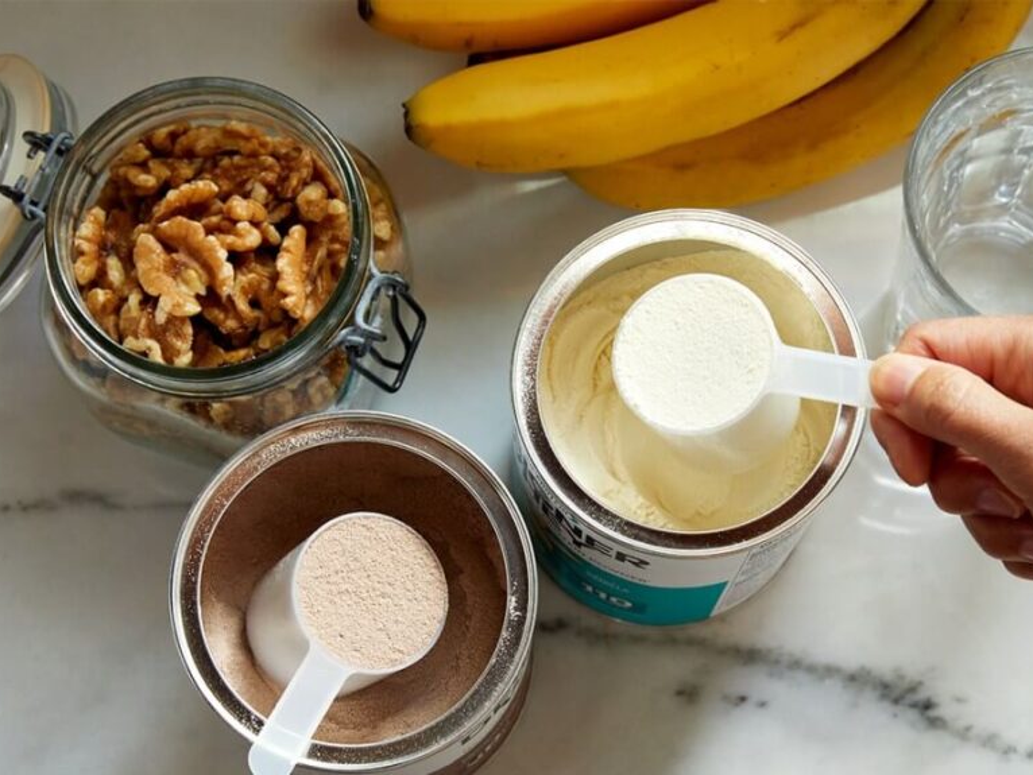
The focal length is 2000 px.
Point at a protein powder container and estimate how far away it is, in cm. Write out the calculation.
Pixel: (635, 483)
Edges: (643, 623), (693, 210)
Size in pixels = √((693 − 643)² + (623 − 210)²) = 416 px
Physical size ≈ 12.0 cm
Depth = focal length × physical size ÷ size in pixels = 2000 × 12.0 ÷ 416 = 57.7 cm
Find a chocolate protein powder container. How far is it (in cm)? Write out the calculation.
Pixel: (414, 495)
Edges: (224, 468), (517, 716)
Size in pixels = √((517 − 224)² + (716 − 468)²) = 384 px
Physical size ≈ 11.0 cm
Depth = focal length × physical size ÷ size in pixels = 2000 × 11.0 ÷ 384 = 57.3 cm
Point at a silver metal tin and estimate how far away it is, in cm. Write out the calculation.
Pixel: (627, 545)
Edges: (639, 619), (697, 210)
Size in pixels = √((697 − 639)² + (619 − 210)²) = 413 px
Physical size ≈ 11.7 cm
Depth = focal length × physical size ÷ size in pixels = 2000 × 11.7 ÷ 413 = 56.7 cm
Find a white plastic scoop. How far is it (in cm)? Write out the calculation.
Pixel: (722, 371)
Edges: (616, 338), (871, 405)
Size in pixels = √((871 − 616)² + (405 − 338)²) = 264 px
Physical size ≈ 7.1 cm
Depth = focal length × physical size ÷ size in pixels = 2000 × 7.1 ÷ 264 = 53.8 cm
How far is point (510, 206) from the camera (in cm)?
66.7
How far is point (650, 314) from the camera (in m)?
0.55
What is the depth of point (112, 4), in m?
0.68
